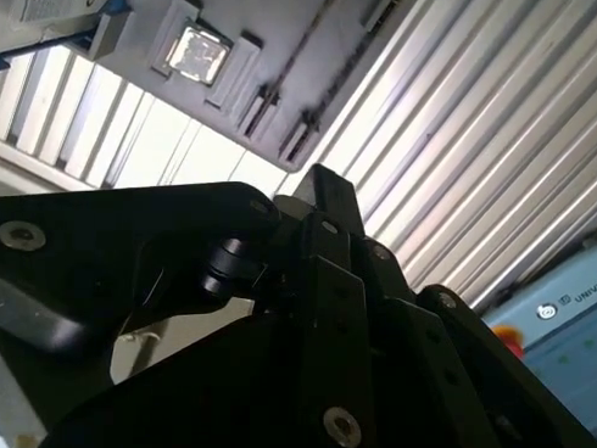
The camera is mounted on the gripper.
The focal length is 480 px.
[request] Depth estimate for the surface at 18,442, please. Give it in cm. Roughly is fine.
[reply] 6
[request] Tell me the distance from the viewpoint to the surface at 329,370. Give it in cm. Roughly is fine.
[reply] 7
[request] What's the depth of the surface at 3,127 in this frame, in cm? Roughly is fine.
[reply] 38
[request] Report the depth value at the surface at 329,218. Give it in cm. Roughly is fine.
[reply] 13
